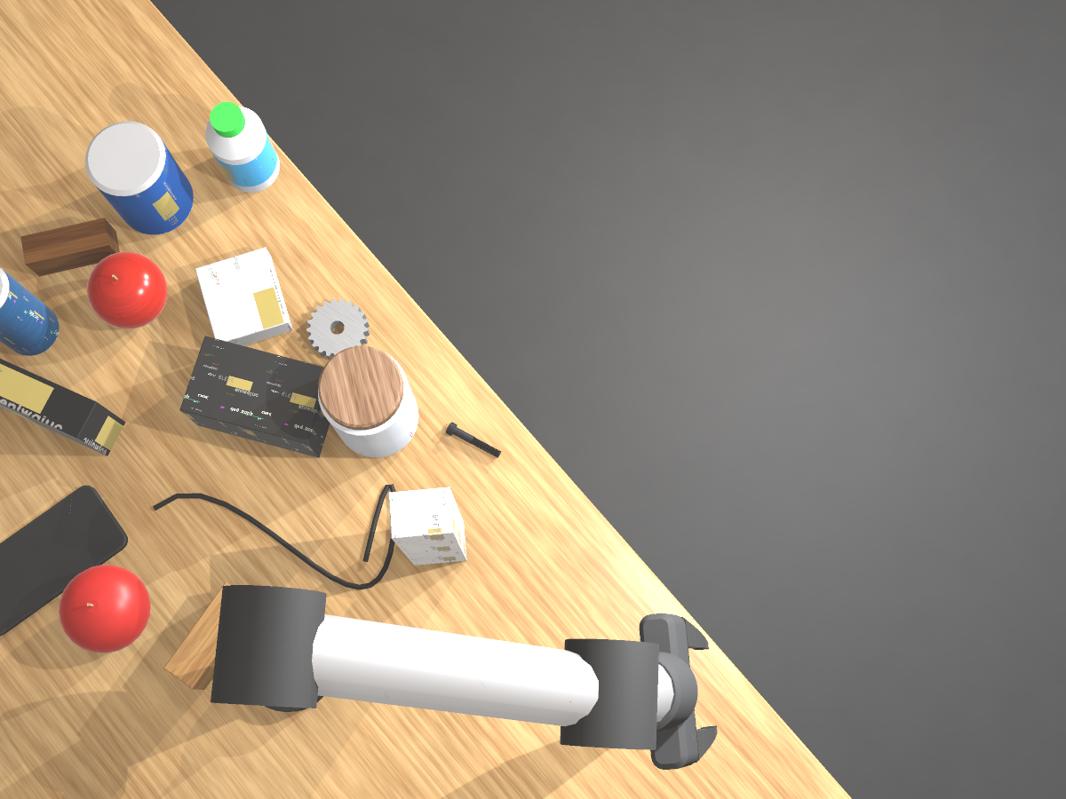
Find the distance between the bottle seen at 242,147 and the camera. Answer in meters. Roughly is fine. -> 1.2 metres
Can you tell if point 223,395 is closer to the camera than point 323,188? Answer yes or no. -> Yes
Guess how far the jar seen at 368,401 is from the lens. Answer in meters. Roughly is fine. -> 1.1 metres
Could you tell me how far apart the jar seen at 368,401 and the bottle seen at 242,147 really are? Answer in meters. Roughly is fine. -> 0.3 metres
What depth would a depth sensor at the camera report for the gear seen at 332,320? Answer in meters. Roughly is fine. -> 1.3 metres
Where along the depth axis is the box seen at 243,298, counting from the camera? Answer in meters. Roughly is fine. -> 1.3 metres
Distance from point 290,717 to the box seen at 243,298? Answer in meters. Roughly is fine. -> 0.4 metres
